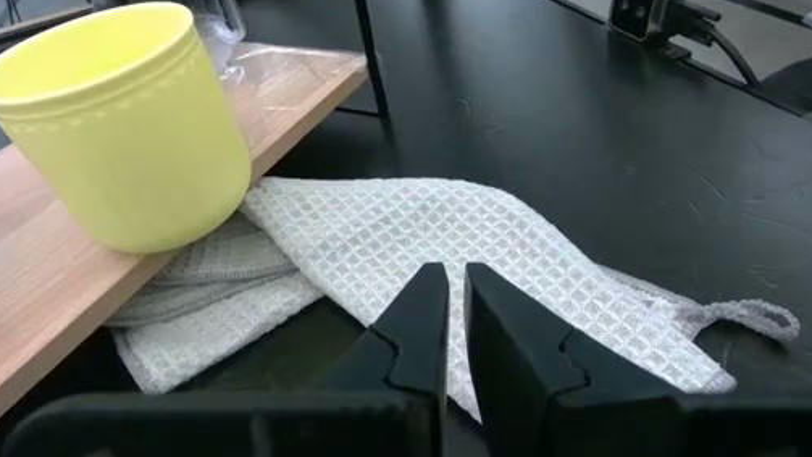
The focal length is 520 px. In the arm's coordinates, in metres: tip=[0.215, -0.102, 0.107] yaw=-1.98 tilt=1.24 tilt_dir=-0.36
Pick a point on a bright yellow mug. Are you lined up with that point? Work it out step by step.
Bright yellow mug: at (121, 121)
Going straight down, the gripper lands: below the picture
Gap right in the picture ≈ -0.125 m
Gap up in the picture ≈ 0.104 m
Picture right, in the arm's axes = (cos(yaw), sin(yaw)) = (cos(-1.98), sin(-1.98)) = (-0.398, -0.917)
Picture up, in the arm's axes = (-sin(yaw), cos(yaw)) = (0.917, -0.398)
Move = gap right * picture right + gap up * picture up = -0.125 * (-0.398, -0.917) + 0.104 * (0.917, -0.398) = (0.145, 0.073) m
Goal = tip + move = (0.215, -0.102) + (0.145, 0.073) = (0.360, -0.029) m
Distance to move = sqrt(0.145^2 + 0.073^2) = 0.162 m
Lined up (within 0.02 m)? 0.162 >= 0.02, so no
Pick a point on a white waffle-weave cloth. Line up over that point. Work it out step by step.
White waffle-weave cloth: at (444, 220)
Going straight down, the gripper lands: below the picture
Gap right in the picture ≈ -0.006 m
Gap up in the picture ≈ 0.128 m
Picture right, in the arm's axes = (cos(yaw), sin(yaw)) = (cos(-1.98), sin(-1.98)) = (-0.398, -0.917)
Picture up, in the arm's axes = (-sin(yaw), cos(yaw)) = (0.917, -0.398)
Move = gap right * picture right + gap up * picture up = -0.006 * (-0.398, -0.917) + 0.128 * (0.917, -0.398) = (0.120, -0.045) m
Goal = tip + move = (0.215, -0.102) + (0.120, -0.045) = (0.335, -0.147) m
Distance to move = sqrt(0.120^2 + (-0.045)^2) = 0.128 m
Lined up already (within 0.02 m)? 0.128 >= 0.02, so no
